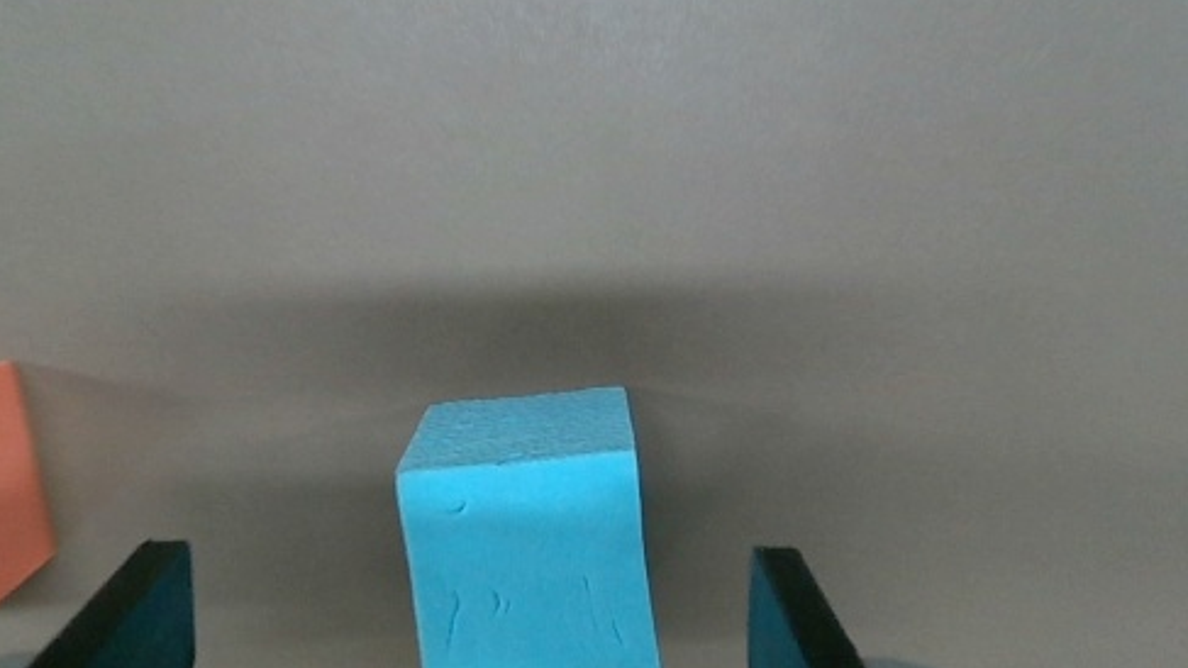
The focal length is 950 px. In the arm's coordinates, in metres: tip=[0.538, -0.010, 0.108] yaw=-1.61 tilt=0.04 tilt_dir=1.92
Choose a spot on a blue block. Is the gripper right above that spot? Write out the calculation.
Blue block: pixel (518, 491)
Spot straight below the gripper: (501, 435)
Gap right in the picture ≈ 0.004 m
Gap up in the picture ≈ -0.010 m
Picture right, in the arm's axes = (cos(yaw), sin(yaw)) = (cos(-1.61), sin(-1.61)) = (-0.039, -0.999)
Picture up, in the arm's axes = (-sin(yaw), cos(yaw)) = (0.999, -0.039)
Move = gap right * picture right + gap up * picture up = 0.004 * (-0.039, -0.999) + (-0.010) * (0.999, -0.039) = (-0.010, -0.004) m
New position = tip + move = (0.538, -0.010) + (-0.010, -0.004) = (0.528, -0.014) m
Length of the move = sqrt((-0.010)^2 + (-0.004)^2) = 0.011 m
Lined up (within 0.02 m)? 0.011 < 0.02, so yes
